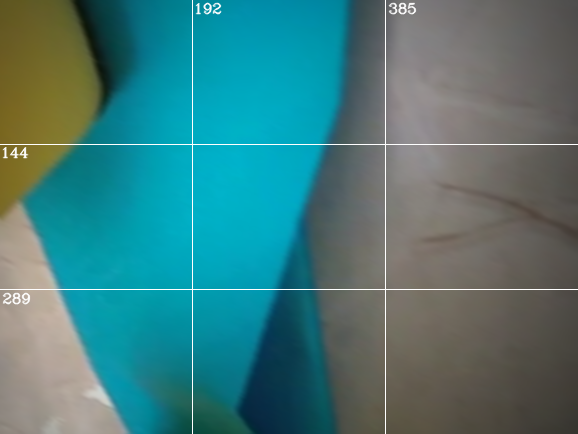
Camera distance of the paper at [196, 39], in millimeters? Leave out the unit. 70
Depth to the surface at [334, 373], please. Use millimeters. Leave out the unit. 77
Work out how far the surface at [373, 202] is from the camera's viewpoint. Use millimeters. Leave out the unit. 68
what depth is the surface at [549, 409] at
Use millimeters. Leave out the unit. 66
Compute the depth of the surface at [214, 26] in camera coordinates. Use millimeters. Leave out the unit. 69
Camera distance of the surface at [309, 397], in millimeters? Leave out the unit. 78
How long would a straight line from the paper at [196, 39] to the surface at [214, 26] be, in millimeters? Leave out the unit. 2
